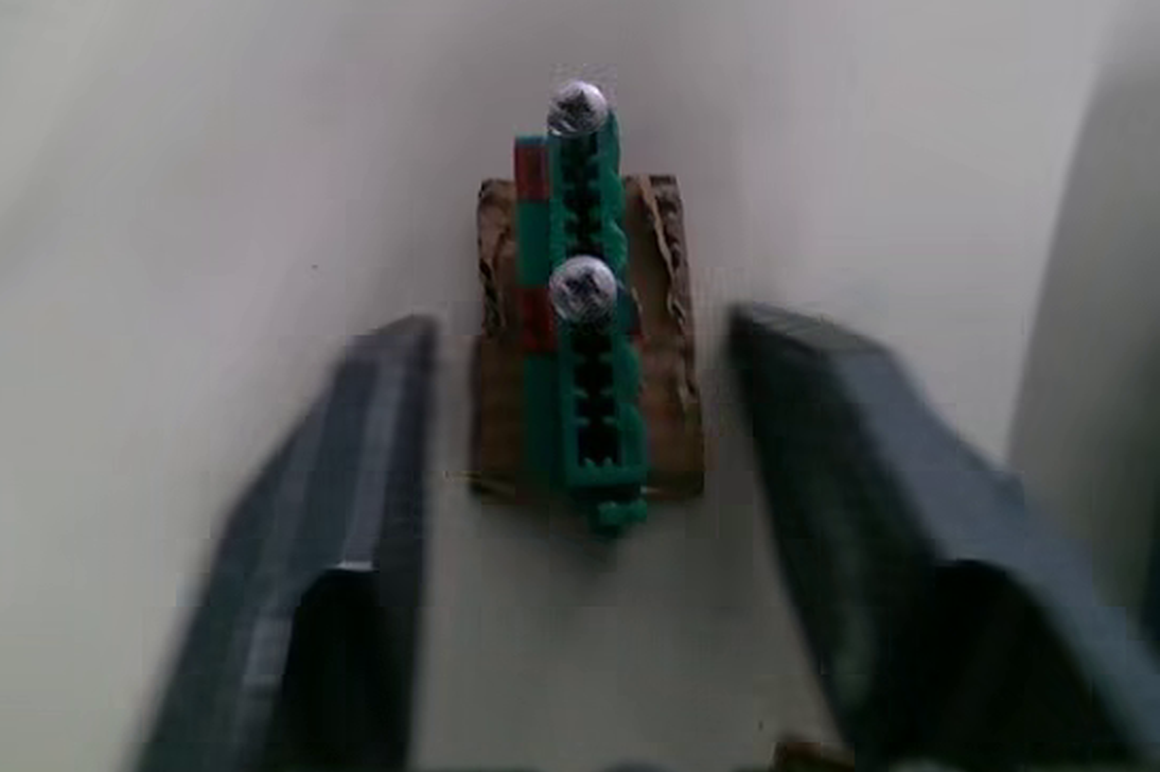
- Measure the small green screw holder at pixel (596, 446) for me, longest side.
- 0.047 m.
- Width of the small green screw holder at pixel (596, 446) please.
- 0.012 m.
- Depth to the small green screw holder at pixel (596, 446), please.
- 0.084 m.
